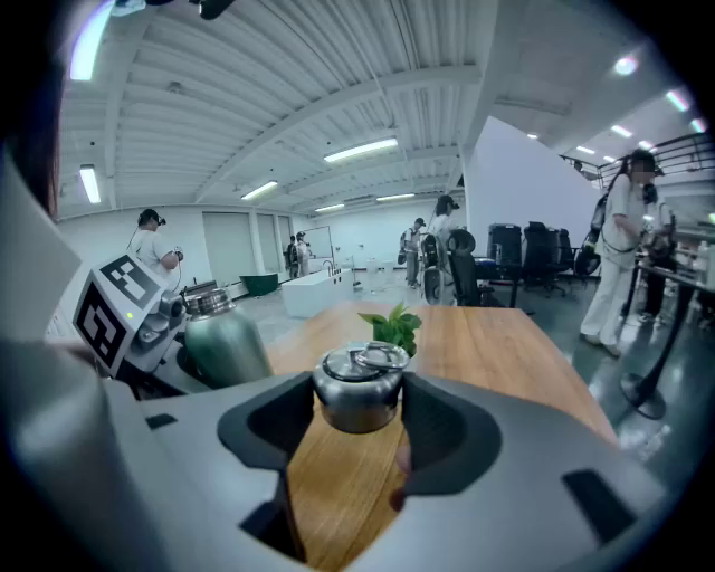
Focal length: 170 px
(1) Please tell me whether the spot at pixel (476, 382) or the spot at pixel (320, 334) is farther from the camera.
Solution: the spot at pixel (320, 334)
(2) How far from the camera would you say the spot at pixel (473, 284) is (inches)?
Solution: 38.6 inches
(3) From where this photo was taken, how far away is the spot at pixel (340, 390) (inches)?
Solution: 2.9 inches
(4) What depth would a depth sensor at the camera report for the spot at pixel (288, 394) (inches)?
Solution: 2.6 inches
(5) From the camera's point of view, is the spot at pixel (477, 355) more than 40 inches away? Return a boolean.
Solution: false
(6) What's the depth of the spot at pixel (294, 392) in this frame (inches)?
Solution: 2.8 inches
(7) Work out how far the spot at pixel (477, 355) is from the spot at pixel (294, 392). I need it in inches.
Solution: 21.1 inches
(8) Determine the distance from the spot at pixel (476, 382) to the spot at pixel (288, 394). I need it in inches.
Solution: 17.6 inches
